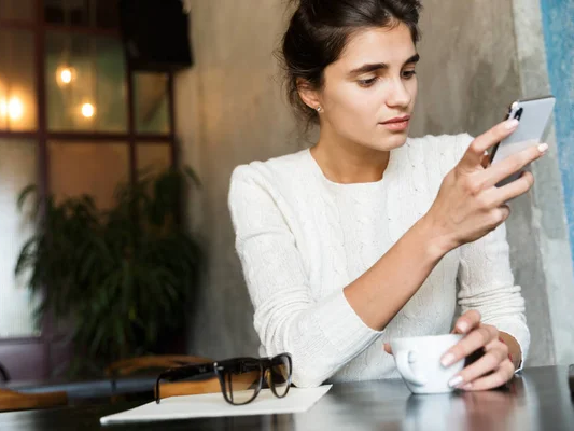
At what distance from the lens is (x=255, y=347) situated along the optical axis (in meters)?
4.37

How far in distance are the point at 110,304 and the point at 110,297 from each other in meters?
0.07

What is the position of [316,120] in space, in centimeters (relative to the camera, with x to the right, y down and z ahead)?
(7, -25, 183)

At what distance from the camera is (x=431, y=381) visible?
2.82 feet

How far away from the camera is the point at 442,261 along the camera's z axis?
4.94ft

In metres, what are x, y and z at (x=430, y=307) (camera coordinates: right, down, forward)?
(0.30, 0.20, 1.51)

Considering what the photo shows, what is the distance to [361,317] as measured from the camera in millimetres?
1134

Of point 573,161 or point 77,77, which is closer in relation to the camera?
point 573,161

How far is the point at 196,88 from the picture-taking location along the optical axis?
19.0 feet

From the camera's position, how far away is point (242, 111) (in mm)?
4710

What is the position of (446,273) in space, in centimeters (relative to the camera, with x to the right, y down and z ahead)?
(34, 12, 151)

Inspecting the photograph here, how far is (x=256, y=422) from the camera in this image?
0.72m

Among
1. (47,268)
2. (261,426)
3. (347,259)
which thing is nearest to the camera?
(261,426)

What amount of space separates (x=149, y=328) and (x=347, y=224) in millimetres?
3698

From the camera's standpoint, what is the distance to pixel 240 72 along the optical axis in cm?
475

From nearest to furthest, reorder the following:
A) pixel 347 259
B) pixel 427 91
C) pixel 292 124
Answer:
1. pixel 347 259
2. pixel 427 91
3. pixel 292 124

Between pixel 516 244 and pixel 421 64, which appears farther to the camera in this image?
pixel 421 64

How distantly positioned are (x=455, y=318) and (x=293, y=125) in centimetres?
182

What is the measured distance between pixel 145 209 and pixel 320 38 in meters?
4.15

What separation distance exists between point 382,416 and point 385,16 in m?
0.96

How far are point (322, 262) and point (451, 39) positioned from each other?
3.74 feet

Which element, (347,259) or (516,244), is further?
(516,244)

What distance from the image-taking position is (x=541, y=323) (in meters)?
1.93
